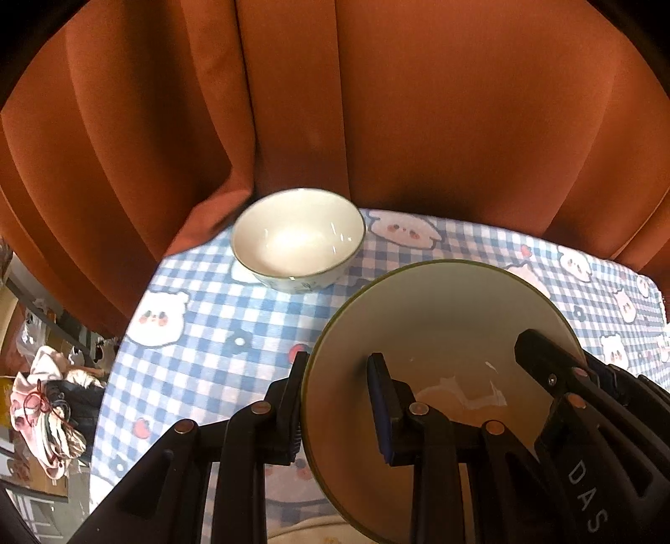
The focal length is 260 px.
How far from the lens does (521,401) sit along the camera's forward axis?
3.80 inches

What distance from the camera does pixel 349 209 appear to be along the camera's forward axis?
249 mm

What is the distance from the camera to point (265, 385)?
0.216m

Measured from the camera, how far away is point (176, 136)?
0.896 ft

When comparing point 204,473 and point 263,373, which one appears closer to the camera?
point 204,473

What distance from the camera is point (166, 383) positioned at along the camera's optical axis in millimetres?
209

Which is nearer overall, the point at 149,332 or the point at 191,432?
the point at 191,432

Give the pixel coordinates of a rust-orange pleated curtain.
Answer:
[377, 105]

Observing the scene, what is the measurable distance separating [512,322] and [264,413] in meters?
0.117

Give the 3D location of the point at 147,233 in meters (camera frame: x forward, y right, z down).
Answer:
(0.323, -0.305, -0.094)

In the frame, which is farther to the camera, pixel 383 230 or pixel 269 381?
pixel 383 230

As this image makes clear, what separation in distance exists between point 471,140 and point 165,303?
0.416 m

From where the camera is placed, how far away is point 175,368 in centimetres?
21.8

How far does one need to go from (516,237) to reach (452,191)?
5.37 inches

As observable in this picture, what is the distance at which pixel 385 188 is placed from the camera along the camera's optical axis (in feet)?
1.058

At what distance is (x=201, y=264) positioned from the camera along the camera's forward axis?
0.971ft

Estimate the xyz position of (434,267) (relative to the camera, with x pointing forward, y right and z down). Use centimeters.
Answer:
(10.7, 4.3, -1.1)

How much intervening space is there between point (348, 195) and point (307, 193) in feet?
0.292
